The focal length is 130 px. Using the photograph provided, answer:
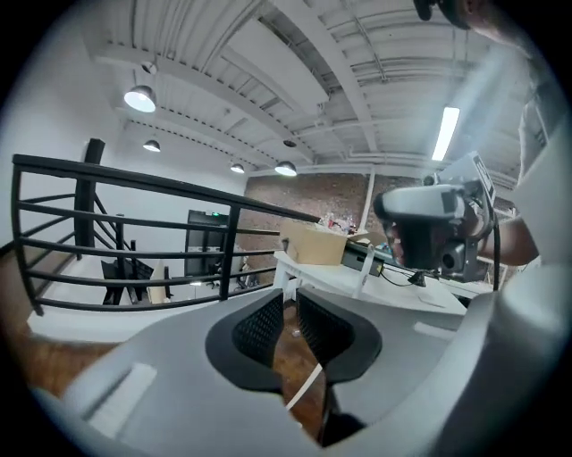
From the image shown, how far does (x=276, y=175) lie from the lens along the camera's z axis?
521.5 centimetres

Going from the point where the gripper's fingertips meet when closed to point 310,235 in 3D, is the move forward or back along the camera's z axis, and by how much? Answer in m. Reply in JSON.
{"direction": "forward", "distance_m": 0.388}

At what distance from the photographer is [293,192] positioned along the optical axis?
4.580 meters

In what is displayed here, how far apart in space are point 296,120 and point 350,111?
1.233 metres

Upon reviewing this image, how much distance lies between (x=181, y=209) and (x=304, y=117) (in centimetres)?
506.8

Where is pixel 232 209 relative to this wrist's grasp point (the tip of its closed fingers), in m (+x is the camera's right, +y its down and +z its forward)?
(-0.363, -0.161, 0.734)

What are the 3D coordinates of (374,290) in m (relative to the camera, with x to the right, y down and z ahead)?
(0.292, 0.219, 0.383)

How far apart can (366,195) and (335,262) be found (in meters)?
3.255

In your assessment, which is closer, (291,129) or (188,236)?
(291,129)

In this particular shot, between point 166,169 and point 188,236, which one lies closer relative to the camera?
point 166,169

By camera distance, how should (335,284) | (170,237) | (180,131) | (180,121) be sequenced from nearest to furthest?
(335,284) → (180,121) → (180,131) → (170,237)

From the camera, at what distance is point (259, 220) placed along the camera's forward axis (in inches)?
216.16

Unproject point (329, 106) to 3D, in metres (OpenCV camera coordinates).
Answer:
(0.755, -2.136, 1.889)

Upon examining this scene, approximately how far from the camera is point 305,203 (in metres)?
4.221

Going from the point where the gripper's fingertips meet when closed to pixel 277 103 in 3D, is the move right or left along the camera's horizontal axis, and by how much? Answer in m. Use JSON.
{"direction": "left", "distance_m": 0.199}

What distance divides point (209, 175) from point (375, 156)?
5598 mm

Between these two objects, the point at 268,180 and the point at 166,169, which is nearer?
the point at 166,169

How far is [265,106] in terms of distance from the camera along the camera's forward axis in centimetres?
223.9

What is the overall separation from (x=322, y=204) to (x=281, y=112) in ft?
8.560

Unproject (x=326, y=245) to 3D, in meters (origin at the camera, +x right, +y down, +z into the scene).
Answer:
(0.158, 0.078, 0.525)

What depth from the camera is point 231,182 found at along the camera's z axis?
557.9 cm

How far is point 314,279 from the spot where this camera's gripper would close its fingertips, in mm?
409

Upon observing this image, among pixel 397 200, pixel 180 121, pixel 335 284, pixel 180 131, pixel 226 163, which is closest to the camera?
pixel 397 200

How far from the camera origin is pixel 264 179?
221.08 inches

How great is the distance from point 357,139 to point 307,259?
10.959 feet

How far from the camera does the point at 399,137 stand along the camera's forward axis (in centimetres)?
193.8

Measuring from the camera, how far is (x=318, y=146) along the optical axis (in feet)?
11.617
